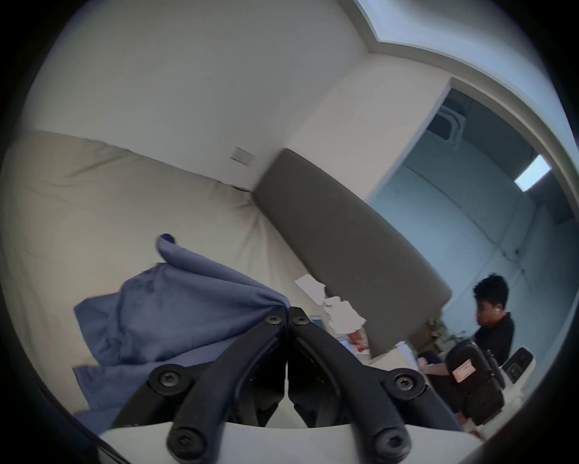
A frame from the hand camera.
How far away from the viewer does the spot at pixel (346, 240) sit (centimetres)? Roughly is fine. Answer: 86 cm
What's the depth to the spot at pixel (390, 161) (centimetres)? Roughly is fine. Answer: 83 cm
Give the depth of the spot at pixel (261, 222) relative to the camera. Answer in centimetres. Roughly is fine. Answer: 112 cm
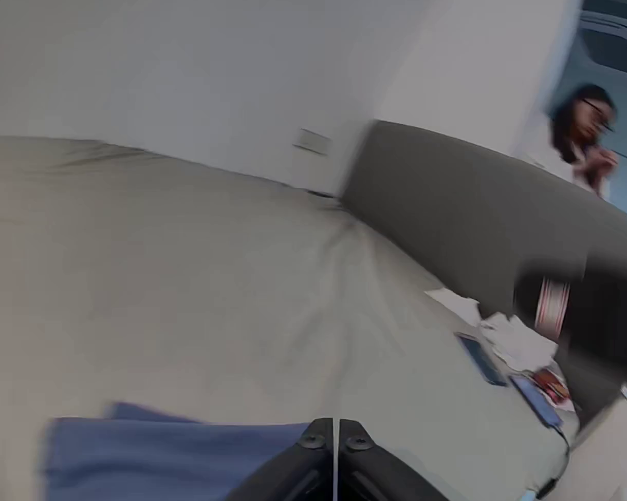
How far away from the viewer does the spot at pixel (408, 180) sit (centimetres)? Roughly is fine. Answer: 114 cm
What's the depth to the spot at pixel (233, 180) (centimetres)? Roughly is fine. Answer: 128 cm
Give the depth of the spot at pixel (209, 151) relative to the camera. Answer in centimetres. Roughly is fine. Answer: 127 cm
